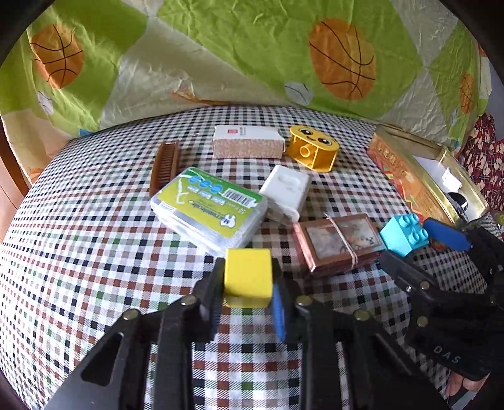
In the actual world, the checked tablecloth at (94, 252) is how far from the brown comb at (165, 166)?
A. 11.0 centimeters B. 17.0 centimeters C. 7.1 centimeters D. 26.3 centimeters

A. 11.0 centimeters

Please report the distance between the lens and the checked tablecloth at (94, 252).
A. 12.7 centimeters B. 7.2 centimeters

A. 12.7 centimeters

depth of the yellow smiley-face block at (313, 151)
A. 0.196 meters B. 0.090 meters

A. 0.196 meters

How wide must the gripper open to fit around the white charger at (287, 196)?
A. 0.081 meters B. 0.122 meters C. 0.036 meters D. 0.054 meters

C. 0.036 meters

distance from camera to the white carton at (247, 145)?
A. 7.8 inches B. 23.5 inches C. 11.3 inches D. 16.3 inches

A. 7.8 inches

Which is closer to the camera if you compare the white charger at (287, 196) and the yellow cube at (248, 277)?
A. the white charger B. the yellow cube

B. the yellow cube

